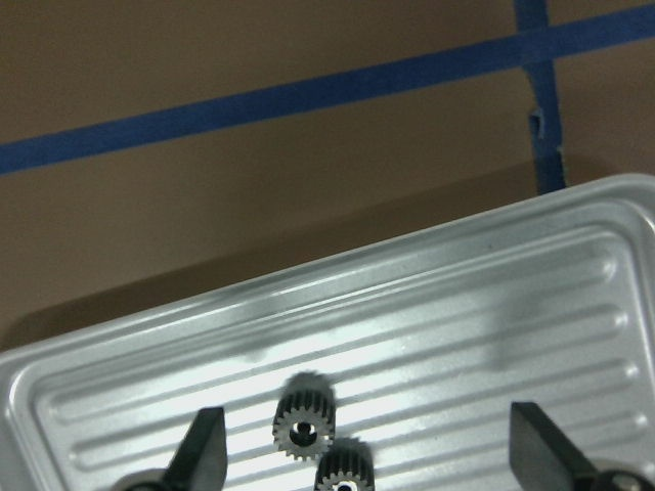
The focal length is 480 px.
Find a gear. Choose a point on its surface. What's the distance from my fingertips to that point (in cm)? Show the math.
Where the fingertips would meet: pixel (364, 416), depth ≈ 16.0 cm
Gear: pixel (344, 467), depth ≈ 16.6 cm
Forward = object depth - fingertip depth = 16.6 - 16.0 = 0.6 cm
Right of the fingertips ≈ -0.7 cm
Down from the fingertips ≈ 2.0 cm
Total distance = √(forward² + right² + down²) = √(0.6² + (-0.7)² + 2.0²) = 2.2 cm
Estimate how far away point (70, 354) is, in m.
0.173
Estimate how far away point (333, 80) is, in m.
0.156
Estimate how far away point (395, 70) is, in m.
0.154
